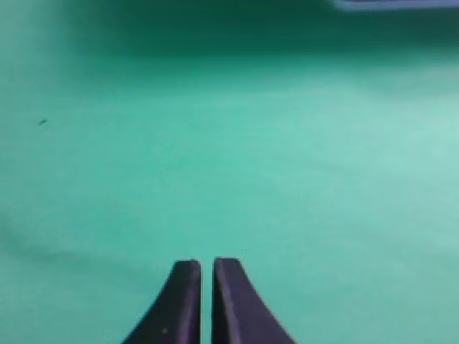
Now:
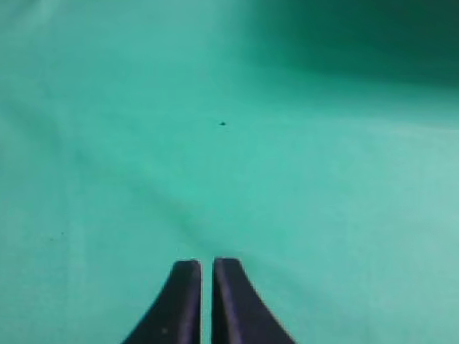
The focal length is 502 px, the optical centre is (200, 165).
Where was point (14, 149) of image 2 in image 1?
out of view
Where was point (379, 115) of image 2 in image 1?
[199, 89]
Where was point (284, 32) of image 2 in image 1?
[99, 18]
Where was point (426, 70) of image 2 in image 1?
[238, 40]
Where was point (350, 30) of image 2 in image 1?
[165, 9]
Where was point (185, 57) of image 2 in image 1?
out of view
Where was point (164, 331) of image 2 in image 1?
on the gripper
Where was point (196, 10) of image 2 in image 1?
[1, 5]
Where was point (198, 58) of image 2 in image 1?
[8, 56]
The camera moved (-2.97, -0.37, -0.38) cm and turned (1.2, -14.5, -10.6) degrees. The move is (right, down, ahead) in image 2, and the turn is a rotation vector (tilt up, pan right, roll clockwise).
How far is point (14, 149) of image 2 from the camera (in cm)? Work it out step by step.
Same point in image 1: out of view, so can't triangulate
Depth by eye ≈ 35.7 cm
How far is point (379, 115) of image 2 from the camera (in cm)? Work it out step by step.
Same point in image 1: (199, 89)
Lens distortion: small
Without the rotation = (199, 89) rotated by (-1.2, 14.5, 10.6) degrees = (342, 110)
Parallax in x = 342 - 379 = -37 px
Pixels from centre = 342 - 200 = 142 px
Depth = (focal length · move right - pixels from centre · move ahead) / parallax = (502 · (-2.97) - 142 · (-0.38)) / (-37) = (-1490.94 - (-53.96)) / (-37) = -1436.98 / (-37) = 38.8 cm
